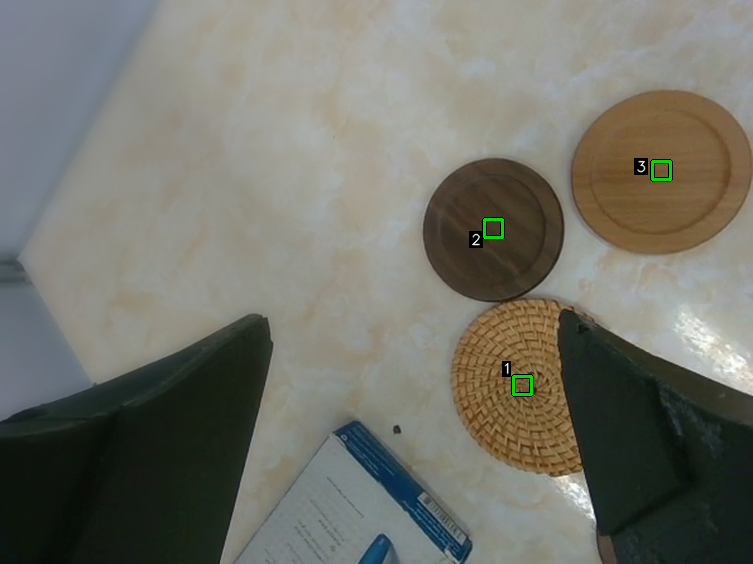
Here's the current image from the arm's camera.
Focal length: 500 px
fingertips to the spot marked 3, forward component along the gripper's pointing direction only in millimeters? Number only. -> 134
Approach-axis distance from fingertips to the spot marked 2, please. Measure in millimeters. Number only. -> 135
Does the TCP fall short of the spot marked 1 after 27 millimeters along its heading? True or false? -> True
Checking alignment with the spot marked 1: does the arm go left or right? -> right
